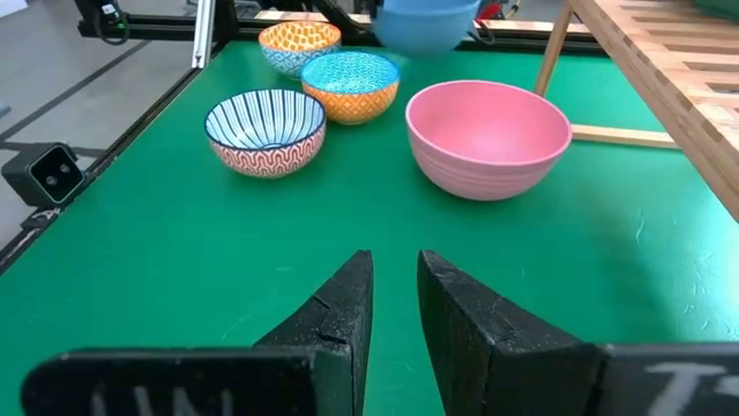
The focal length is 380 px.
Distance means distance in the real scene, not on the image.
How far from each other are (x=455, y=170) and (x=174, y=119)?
14.52 inches

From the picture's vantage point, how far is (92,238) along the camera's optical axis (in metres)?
0.329

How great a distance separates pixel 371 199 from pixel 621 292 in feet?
0.734

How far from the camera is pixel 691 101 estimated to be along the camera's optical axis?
175 millimetres

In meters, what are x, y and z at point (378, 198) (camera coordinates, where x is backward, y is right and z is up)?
(-0.374, 0.010, 0.011)

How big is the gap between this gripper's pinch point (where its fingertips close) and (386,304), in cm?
18.3

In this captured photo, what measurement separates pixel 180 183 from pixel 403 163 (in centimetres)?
23.4

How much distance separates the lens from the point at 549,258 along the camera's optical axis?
320 millimetres

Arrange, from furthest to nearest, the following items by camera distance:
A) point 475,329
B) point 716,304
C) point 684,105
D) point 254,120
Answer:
point 254,120 > point 716,304 > point 684,105 > point 475,329

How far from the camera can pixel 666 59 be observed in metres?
0.210

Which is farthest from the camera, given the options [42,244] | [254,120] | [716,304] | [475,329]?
[254,120]

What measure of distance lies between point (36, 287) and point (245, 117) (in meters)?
0.238

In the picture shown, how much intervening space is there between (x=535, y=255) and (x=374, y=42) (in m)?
0.500

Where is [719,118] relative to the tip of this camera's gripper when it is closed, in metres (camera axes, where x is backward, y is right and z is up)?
(-0.054, 0.143, 0.058)

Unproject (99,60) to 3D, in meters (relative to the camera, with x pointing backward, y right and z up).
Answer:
(-2.764, -1.974, 1.098)

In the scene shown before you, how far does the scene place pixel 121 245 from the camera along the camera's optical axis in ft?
1.062

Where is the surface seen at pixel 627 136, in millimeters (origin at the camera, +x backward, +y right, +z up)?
(-448, 310, 87)

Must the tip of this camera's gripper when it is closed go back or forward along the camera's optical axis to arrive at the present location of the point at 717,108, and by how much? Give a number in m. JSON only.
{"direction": "forward", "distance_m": 0.061}

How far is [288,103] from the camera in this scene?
1.383 ft

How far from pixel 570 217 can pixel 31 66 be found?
3.632 meters

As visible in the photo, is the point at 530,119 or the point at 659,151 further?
the point at 659,151

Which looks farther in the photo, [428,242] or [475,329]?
[428,242]

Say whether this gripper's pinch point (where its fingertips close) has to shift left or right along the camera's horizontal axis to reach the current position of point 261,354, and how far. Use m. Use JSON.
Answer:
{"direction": "left", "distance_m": 0.020}

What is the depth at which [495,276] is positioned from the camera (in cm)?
30.5

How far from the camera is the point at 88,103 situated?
228.5 centimetres

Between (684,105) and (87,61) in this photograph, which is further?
(87,61)

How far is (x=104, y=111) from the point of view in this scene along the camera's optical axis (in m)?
2.213
